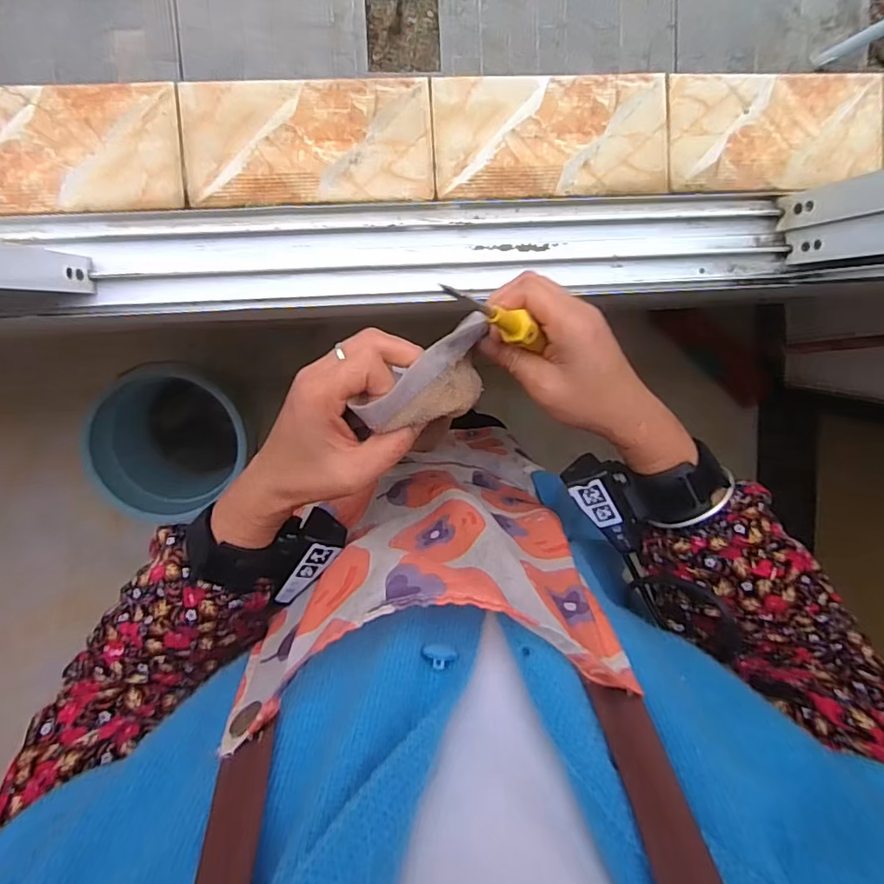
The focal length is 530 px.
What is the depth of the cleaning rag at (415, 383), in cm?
31.7
